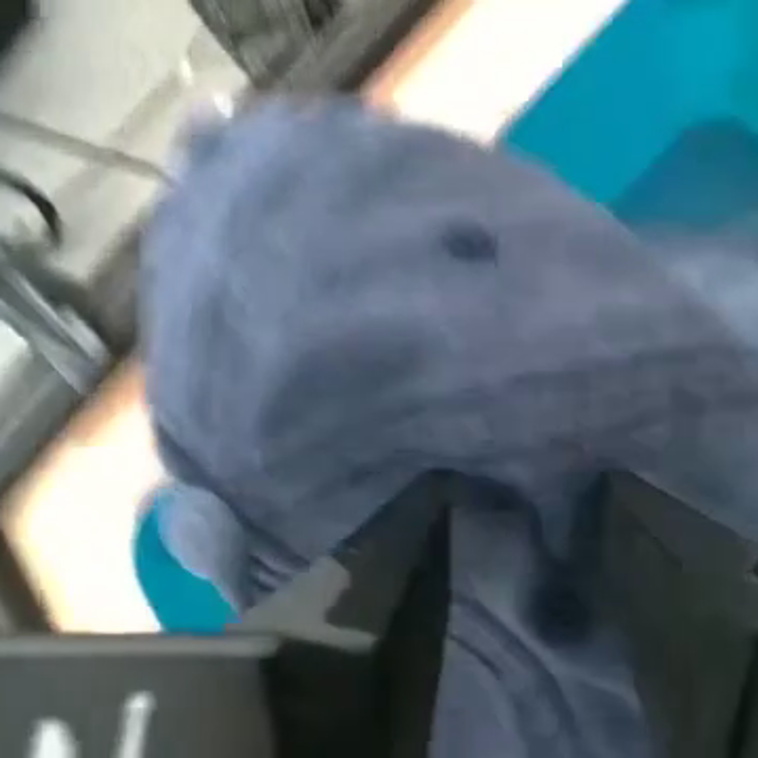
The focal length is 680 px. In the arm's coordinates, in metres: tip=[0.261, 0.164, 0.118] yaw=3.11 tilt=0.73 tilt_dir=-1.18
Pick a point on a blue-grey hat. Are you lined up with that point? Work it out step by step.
Blue-grey hat: at (462, 316)
Spot straight below the gripper: (530, 504)
Error right in the image ≈ -0.005 m
Error up in the image ≈ 0.026 m
Image right, in the arm's axes = (cos(yaw), sin(yaw)) = (cos(3.11), sin(3.11)) = (-1.000, 0.032)
Image up, in the arm's axes = (-sin(yaw), cos(yaw)) = (-0.032, -1.000)
Move = error right × image right + error up × image up = -0.005 × (-1.000, 0.032) + 0.026 × (-0.032, -1.000) = (0.004, -0.026) m
New position = tip + move = (0.261, 0.164) + (0.004, -0.026) = (0.265, 0.138) m
Distance to move = √(0.004² + (-0.026)²) = 0.026 m
Lined up (within 0.02 m)? 0.026 ≥ 0.02, so no
